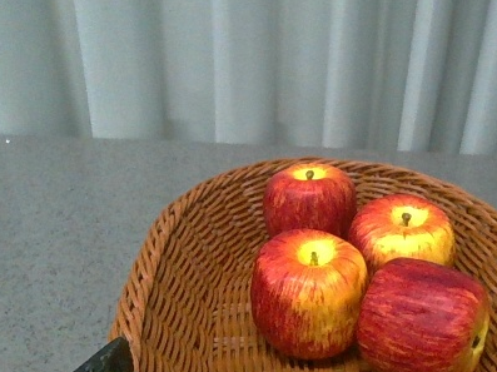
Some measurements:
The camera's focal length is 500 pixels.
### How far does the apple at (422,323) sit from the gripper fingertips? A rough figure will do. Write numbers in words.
Fifteen centimetres

